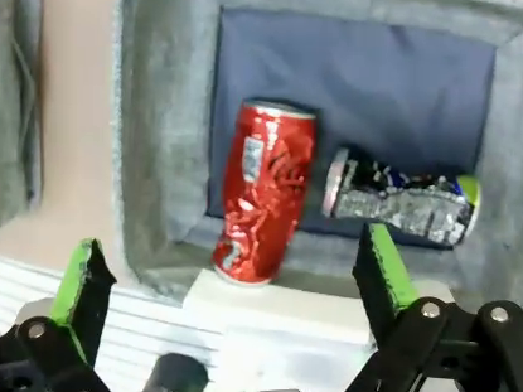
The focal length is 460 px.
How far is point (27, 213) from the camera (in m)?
0.405
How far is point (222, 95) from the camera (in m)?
0.335
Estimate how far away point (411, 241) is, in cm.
33.0
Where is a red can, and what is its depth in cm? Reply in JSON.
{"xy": [257, 190], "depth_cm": 30.2}
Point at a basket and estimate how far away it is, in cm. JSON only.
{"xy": [155, 102], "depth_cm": 31.5}
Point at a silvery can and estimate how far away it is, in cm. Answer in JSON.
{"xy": [401, 198], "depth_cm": 28.3}
